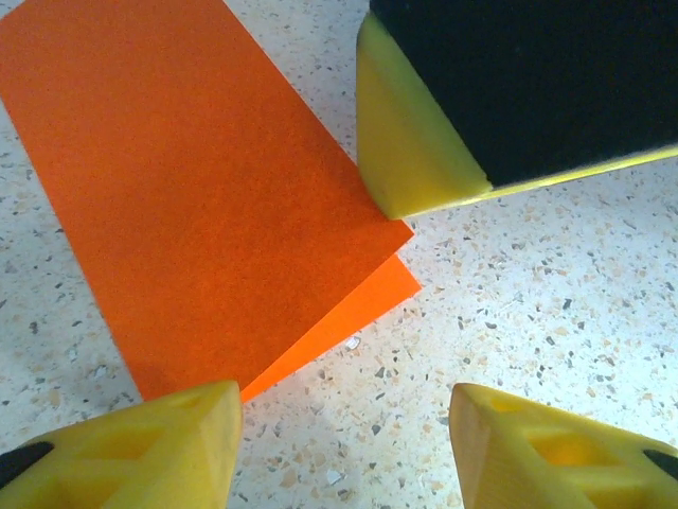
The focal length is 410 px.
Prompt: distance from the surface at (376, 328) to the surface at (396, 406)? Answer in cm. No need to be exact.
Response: Estimated: 3 centimeters.

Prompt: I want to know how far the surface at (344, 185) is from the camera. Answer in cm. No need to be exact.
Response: Maybe 10 centimeters.

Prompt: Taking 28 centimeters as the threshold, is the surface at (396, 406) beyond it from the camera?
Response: No

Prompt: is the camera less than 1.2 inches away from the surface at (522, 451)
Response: No

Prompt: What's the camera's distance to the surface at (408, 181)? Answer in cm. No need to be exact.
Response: I'd estimate 8 centimeters.

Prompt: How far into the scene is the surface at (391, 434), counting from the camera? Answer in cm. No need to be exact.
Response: That's 13 centimeters.

